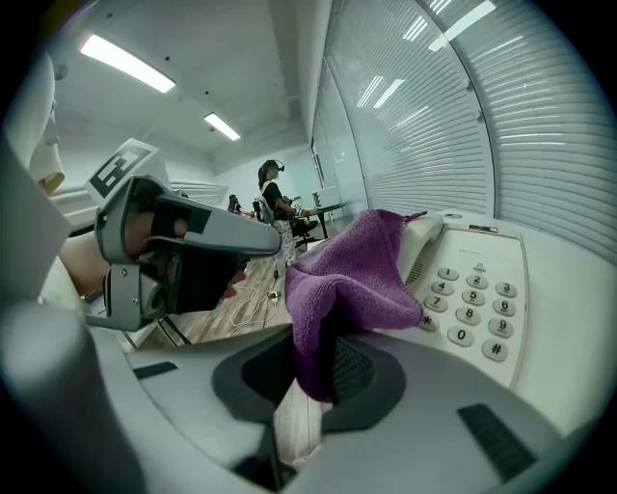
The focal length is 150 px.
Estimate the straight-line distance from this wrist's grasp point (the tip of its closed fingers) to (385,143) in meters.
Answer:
1.092

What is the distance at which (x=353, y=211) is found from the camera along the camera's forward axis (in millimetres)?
1855

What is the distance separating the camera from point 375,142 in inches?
33.25

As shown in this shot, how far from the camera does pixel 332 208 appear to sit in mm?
1819

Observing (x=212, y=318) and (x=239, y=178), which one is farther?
(x=239, y=178)

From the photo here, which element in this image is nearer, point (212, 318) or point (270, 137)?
point (212, 318)

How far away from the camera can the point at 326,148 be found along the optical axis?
2171mm

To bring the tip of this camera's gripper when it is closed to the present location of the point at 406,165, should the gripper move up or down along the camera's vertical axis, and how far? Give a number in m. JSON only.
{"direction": "up", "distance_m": 0.522}

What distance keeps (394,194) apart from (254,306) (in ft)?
5.600

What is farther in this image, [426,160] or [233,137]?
[233,137]

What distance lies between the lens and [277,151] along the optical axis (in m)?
3.698

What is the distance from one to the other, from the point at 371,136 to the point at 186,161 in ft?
13.851

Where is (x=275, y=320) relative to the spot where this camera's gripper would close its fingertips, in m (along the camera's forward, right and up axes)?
(1.141, -0.316, -0.595)

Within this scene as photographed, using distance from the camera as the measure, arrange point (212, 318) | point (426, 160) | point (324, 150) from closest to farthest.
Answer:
point (426, 160)
point (212, 318)
point (324, 150)

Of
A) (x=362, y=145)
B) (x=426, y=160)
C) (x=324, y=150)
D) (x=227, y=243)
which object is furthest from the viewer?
(x=324, y=150)

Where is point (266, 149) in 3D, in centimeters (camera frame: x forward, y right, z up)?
(364.9, -127.3, 295.4)

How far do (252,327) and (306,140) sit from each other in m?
4.596

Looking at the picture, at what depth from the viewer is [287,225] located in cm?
199.0

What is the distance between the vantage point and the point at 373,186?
1118mm

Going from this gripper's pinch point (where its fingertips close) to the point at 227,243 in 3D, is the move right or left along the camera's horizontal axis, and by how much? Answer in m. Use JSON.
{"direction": "left", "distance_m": 0.051}

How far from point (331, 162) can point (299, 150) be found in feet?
7.220

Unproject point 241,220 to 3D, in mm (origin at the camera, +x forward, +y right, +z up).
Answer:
(99, -50, 22)

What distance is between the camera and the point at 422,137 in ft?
1.513

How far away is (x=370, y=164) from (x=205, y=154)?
15.935 feet

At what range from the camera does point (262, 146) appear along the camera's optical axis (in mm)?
3611

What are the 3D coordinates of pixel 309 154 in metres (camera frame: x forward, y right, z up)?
(3.768, -0.010, 2.764)

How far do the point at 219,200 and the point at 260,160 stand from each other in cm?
177.8
